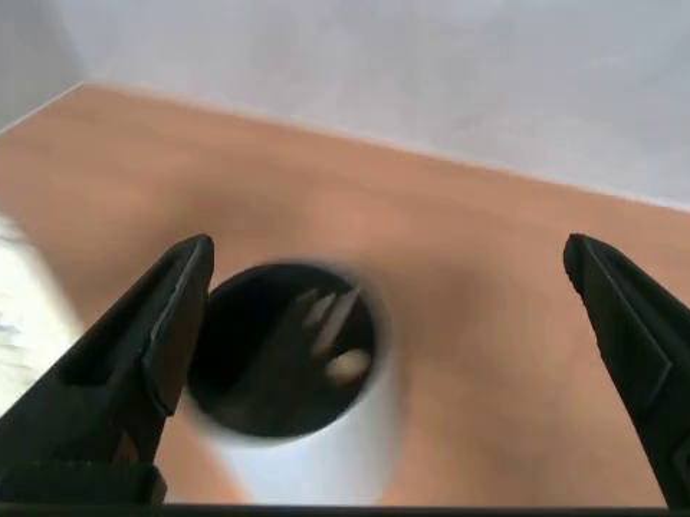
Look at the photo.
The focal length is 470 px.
* **farther from viewpoint pixel (x=338, y=118) vs the holder at (x=279, y=381):** pixel (x=338, y=118)
* **depth to pixel (x=101, y=63) (cm):** 104
* **camera-to-pixel (x=246, y=460) distance (cm):** 27
* **far object pixel (x=486, y=333) vs pixel (x=373, y=66):** pixel (x=373, y=66)
* **straight-line distance pixel (x=101, y=63) to the holder at (x=279, y=381) (cm):** 103
* **pixel (x=541, y=490) distance from viewpoint (cm):** 41
* **pixel (x=486, y=40) depth value (cm):** 59
